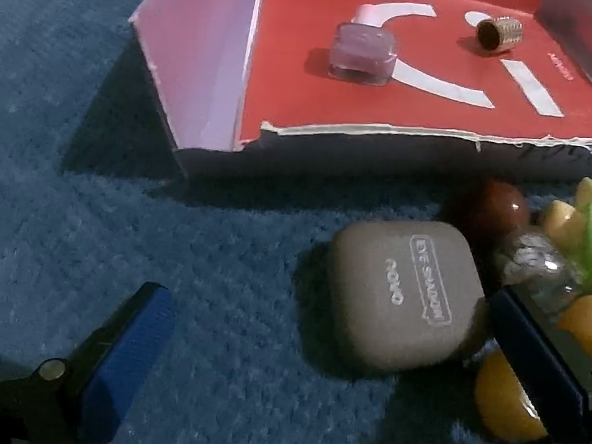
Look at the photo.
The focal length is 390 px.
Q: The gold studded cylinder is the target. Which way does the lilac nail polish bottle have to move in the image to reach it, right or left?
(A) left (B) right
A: B
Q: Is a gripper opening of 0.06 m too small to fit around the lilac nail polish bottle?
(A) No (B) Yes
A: A
